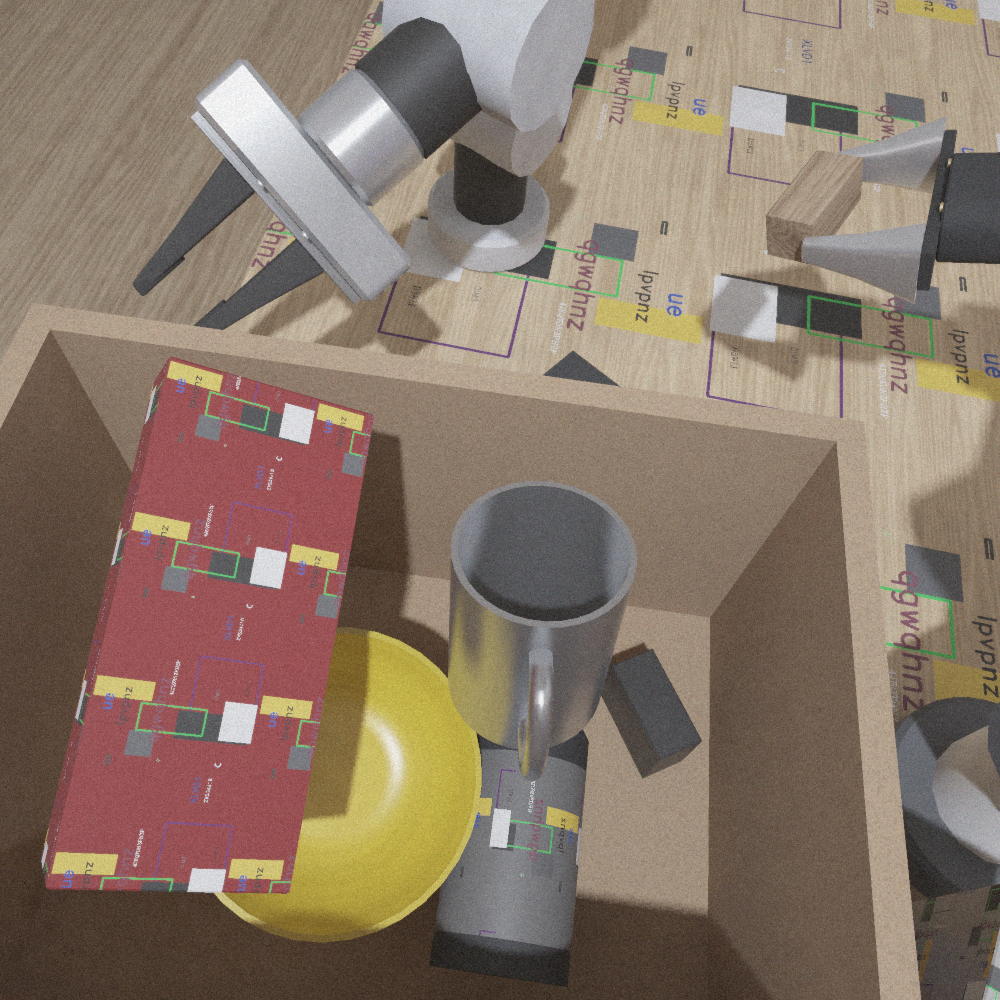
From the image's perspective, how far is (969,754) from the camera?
0.49m

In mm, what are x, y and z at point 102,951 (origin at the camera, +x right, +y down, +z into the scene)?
(-216, 245, 478)

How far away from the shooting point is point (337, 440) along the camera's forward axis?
36.1 centimetres

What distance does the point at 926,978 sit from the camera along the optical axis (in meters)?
0.39

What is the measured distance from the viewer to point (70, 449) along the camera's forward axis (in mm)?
448

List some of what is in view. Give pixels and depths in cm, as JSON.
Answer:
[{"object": "bottle", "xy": [517, 870], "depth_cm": 41.8}, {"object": "block", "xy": [814, 203], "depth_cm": 45.3}]

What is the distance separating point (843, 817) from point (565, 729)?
5.06 inches

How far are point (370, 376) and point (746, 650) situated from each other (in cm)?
26.5

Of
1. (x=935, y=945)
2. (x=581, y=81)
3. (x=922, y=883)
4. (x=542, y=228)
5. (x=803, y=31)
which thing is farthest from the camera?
(x=803, y=31)

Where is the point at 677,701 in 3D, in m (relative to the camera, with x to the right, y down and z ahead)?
(0.104, 0.118, 0.516)

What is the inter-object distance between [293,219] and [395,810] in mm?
320

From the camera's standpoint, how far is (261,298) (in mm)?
487

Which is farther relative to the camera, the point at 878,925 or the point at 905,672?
the point at 905,672

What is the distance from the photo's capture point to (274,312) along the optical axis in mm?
710

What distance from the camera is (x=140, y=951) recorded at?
479 mm

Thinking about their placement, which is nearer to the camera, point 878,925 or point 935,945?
point 878,925

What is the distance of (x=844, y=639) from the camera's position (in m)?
0.37

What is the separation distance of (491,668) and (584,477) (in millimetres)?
129
